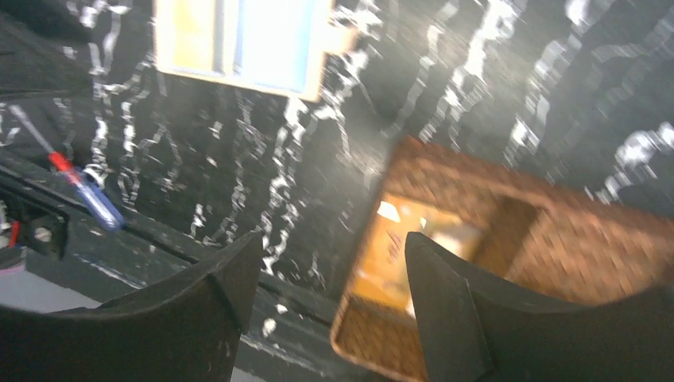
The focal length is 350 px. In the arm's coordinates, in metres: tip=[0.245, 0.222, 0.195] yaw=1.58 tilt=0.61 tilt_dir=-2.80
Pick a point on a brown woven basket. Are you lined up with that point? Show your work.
Brown woven basket: pixel (581, 250)
Going straight down, the gripper lands at: (370, 155)
Gap right in the image ≈ 0.195 m
Gap up in the image ≈ -0.081 m
Image right, in the arm's axes = (cos(yaw), sin(yaw)) = (cos(1.58), sin(1.58)) = (-0.009, 1.000)
Image up, in the arm's axes = (-sin(yaw), cos(yaw)) = (-1.000, -0.009)
Move = gap right × image right + gap up × image up = 0.195 × (-0.009, 1.000) + (-0.081) × (-1.000, -0.009) = (0.079, 0.196) m
New position = tip + move = (0.245, 0.222) + (0.079, 0.196) = (0.324, 0.418) m
Distance to move = √(0.079² + 0.196²) = 0.211 m
Lined up (within 0.02 m)? 0.211 ≥ 0.02, so no
